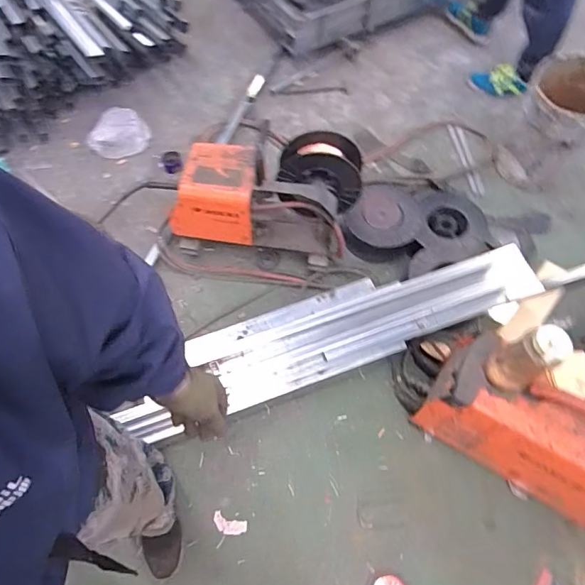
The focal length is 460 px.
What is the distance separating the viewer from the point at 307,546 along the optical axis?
45.40 inches

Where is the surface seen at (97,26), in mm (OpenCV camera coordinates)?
(-745, -1013, 1740)

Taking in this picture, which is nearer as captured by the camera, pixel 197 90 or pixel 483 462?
pixel 483 462

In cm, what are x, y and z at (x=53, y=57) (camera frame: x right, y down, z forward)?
(-86.0, -84.3, 162.7)

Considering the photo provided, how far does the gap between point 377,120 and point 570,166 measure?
0.675 m

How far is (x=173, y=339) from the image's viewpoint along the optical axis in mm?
501

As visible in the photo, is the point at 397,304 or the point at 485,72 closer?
the point at 397,304

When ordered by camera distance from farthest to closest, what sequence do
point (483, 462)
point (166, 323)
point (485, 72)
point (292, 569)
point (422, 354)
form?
point (485, 72) → point (422, 354) → point (483, 462) → point (292, 569) → point (166, 323)

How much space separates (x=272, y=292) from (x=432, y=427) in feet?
2.006

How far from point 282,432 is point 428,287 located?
570mm

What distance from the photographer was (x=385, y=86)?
201.9cm

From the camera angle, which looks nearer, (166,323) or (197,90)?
(166,323)

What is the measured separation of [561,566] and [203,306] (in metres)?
1.149

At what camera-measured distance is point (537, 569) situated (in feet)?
3.703

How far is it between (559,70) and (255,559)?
1.731 meters

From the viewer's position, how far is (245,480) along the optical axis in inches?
48.18

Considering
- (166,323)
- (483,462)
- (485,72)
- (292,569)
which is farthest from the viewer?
(485,72)

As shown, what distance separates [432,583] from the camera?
1.127 metres

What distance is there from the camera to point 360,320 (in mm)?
1276

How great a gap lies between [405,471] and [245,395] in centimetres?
47.1

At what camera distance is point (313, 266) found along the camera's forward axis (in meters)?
1.485

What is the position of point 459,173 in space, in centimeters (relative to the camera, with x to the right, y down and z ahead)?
(61.9, -44.1, 178.3)

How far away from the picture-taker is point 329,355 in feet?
4.062
